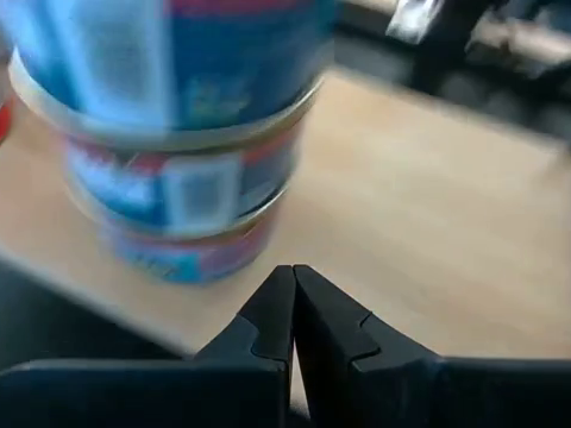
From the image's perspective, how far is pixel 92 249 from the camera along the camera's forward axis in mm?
166

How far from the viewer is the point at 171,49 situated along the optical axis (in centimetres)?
6.8

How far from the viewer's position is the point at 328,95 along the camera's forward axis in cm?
24.7

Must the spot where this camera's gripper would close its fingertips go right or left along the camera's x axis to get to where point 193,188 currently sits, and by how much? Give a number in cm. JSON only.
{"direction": "left", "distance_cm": 2.8}

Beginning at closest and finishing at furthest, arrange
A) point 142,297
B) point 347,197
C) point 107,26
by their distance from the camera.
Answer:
point 107,26 < point 142,297 < point 347,197

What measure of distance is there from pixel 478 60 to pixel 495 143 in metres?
0.372

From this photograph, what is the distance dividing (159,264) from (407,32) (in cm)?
54.6

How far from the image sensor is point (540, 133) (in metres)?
0.499

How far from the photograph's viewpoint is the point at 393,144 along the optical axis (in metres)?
0.228

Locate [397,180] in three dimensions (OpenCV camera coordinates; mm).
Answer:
(60, -18, 213)

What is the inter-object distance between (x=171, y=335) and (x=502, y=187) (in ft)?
0.621

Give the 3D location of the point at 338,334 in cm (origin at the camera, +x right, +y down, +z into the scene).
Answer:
(0.9, 2.1, 6.7)

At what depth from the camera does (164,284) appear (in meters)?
0.161

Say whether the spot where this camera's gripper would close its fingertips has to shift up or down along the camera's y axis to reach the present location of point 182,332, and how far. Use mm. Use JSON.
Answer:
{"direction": "down", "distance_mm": 27}

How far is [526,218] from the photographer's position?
0.207 metres

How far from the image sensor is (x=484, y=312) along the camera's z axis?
0.173 metres

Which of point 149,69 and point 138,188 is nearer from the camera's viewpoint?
point 149,69

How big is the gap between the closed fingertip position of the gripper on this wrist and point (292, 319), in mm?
36

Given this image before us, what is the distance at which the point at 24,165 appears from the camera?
18.5cm

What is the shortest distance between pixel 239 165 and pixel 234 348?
54 millimetres

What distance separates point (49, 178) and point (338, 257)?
146 millimetres

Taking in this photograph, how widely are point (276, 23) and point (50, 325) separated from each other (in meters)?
0.295

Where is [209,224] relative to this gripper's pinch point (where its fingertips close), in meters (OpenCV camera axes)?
(-0.027, -0.017, 0.011)

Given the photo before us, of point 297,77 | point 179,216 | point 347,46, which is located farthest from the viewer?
point 347,46

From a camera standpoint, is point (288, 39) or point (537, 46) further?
point (537, 46)

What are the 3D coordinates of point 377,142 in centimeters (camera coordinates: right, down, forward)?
(5.3, -4.2, 22.8)
